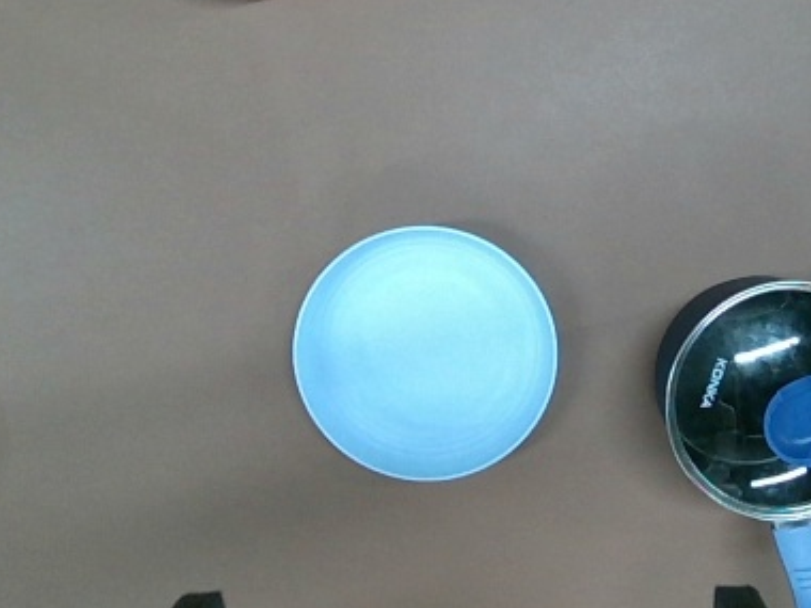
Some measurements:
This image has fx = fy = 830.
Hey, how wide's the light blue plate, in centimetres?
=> 20.0 cm.
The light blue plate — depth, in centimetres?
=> 64.8 cm.
